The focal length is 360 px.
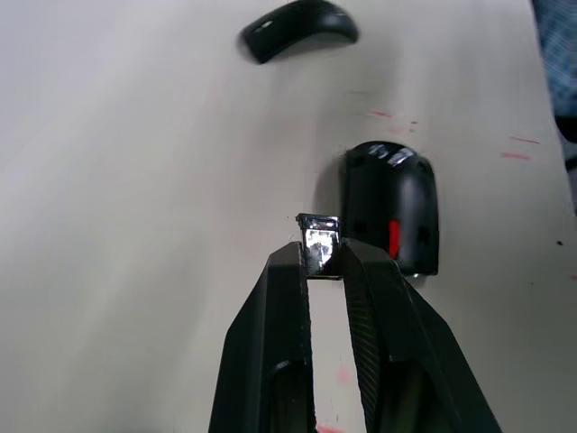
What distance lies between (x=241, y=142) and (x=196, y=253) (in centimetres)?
9.3

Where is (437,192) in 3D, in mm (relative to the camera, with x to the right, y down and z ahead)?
(102, -16, 242)

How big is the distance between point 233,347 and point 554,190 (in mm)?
265

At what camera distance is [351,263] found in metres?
0.09

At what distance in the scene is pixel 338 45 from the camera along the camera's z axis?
33.2cm

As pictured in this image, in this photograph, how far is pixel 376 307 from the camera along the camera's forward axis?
0.07 meters

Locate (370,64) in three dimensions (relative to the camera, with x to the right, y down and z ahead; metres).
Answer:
(0.074, -0.136, 0.316)

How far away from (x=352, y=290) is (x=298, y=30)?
0.29 metres

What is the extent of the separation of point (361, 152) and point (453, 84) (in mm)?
139

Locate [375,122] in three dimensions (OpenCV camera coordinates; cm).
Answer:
(6.8, -7.3, 27.6)

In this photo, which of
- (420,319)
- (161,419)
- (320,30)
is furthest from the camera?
(320,30)

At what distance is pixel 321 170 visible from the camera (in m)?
0.25

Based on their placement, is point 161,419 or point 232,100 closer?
point 161,419

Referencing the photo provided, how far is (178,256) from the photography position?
0.21 metres

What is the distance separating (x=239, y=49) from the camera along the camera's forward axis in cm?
32.7

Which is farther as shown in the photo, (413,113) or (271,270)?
(413,113)

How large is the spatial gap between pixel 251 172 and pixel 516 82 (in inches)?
9.60

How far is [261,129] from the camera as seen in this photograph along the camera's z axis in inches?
10.64

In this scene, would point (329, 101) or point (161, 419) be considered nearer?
point (161, 419)

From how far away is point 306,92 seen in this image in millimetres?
295

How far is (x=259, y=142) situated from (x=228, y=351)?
0.700 ft

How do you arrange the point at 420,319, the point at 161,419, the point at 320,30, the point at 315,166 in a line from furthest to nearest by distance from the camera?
the point at 320,30 > the point at 315,166 > the point at 161,419 > the point at 420,319

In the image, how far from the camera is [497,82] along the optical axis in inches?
11.91
